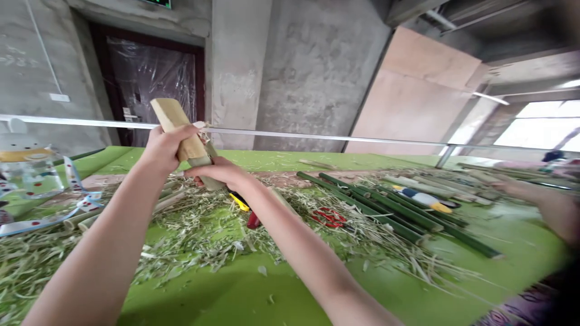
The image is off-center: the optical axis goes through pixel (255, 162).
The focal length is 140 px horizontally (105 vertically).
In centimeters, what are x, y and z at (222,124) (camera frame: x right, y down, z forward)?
(-36.1, -56.3, 158.9)

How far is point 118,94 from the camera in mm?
1506

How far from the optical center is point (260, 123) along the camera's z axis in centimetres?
219.9

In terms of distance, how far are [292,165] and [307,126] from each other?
6.633 ft

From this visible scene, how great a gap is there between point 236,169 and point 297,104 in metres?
2.51

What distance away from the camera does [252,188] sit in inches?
8.73

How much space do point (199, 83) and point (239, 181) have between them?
2108 mm

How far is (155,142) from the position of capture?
0.20 metres

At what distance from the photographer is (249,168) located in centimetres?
80.1

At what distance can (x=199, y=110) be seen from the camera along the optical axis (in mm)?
1791

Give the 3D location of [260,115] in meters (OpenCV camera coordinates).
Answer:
(0.080, -0.918, 2.107)

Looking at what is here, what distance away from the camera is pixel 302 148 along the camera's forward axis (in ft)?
9.28

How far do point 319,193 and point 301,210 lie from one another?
179 millimetres

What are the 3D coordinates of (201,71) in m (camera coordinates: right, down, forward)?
(-0.627, -1.413, 1.689)

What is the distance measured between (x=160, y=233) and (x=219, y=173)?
24.6 cm

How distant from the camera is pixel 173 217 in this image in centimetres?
35.7

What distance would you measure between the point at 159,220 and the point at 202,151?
0.28 meters

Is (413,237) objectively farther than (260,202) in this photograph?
Yes

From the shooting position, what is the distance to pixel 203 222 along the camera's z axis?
0.35 meters
